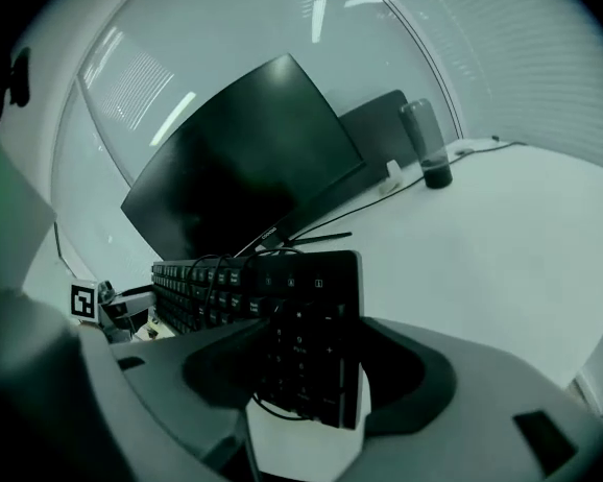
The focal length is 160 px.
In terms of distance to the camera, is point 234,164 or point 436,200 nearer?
point 436,200

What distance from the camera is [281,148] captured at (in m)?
0.332

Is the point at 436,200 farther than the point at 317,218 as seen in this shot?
No

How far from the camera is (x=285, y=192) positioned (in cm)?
36.8

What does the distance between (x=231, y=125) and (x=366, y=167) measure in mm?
393

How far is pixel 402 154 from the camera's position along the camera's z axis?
0.409m

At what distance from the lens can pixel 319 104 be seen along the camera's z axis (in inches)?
11.88

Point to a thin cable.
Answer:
(271, 412)

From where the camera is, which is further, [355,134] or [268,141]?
[355,134]

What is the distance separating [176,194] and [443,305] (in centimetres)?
55.7

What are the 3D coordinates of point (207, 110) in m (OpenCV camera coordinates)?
(-0.225, -0.301, 0.275)

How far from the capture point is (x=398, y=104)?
1.080 feet

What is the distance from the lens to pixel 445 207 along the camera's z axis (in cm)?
23.1

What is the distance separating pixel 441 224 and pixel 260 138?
1.350ft

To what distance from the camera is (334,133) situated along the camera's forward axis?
329 millimetres

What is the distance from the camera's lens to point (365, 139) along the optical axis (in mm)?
394

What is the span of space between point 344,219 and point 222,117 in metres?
0.408

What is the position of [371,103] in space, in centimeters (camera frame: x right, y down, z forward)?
(19.5, -39.4, 33.6)
